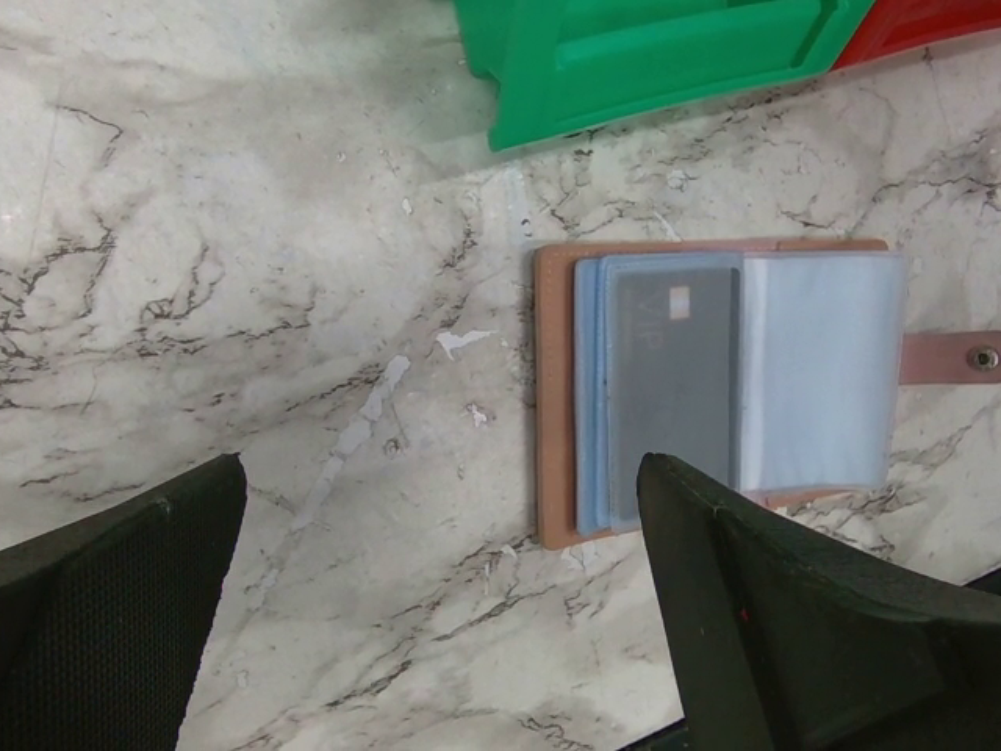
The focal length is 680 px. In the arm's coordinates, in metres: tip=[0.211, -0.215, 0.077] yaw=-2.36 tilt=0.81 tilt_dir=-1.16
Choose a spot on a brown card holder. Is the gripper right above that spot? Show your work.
Brown card holder: at (972, 355)
Going straight down, the gripper lands at: (370, 416)
Error right in the picture ~ 0.239 m
Error up in the picture ~ 0.014 m
Picture right, in the arm's axes = (cos(yaw), sin(yaw)) = (cos(-2.36), sin(-2.36)) = (-0.710, -0.704)
Picture up, in the arm's axes = (-sin(yaw), cos(yaw)) = (0.704, -0.710)
Move = error right * picture right + error up * picture up = 0.239 * (-0.710, -0.704) + 0.014 * (0.704, -0.710) = (-0.160, -0.178) m
Target = tip + move = (0.211, -0.215) + (-0.160, -0.178) = (0.051, -0.393) m
Length of the move = sqrt((-0.160)**2 + (-0.178)**2) = 0.239 m
Lined up (within 0.02 m)? 0.239 >= 0.02, so no
